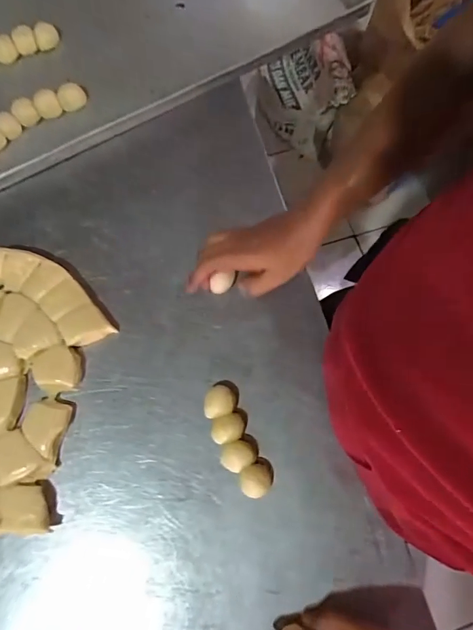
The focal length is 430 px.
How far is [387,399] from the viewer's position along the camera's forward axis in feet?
0.98

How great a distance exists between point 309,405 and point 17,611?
382mm

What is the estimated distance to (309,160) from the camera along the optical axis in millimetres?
1631

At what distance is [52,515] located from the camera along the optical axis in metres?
0.48

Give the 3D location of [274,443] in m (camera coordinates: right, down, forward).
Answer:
(0.044, 0.149, 0.498)

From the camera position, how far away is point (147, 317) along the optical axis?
1.773 feet

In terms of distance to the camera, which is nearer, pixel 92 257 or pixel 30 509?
pixel 30 509

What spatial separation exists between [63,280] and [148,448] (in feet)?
0.75

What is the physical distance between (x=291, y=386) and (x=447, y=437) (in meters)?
0.27

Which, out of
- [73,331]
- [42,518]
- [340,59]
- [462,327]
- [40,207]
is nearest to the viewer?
[462,327]

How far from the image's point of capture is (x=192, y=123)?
690 millimetres

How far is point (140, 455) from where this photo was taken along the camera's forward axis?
497 mm

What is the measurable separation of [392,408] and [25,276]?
0.45m

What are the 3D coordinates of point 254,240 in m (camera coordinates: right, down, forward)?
(0.020, -0.084, 0.487)

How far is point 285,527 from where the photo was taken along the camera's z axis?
1.561 ft

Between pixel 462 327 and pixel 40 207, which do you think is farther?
pixel 40 207

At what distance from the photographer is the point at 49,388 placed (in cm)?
50.3

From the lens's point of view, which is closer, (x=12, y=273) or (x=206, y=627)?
(x=206, y=627)

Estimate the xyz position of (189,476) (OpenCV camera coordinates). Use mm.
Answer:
(-54, 185, 493)

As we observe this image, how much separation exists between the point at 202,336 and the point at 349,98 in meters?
1.12

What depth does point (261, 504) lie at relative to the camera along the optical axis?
484 millimetres

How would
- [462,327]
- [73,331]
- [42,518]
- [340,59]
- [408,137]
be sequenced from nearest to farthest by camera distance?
[462,327] → [408,137] → [42,518] → [73,331] → [340,59]

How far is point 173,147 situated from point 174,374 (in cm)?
34.1
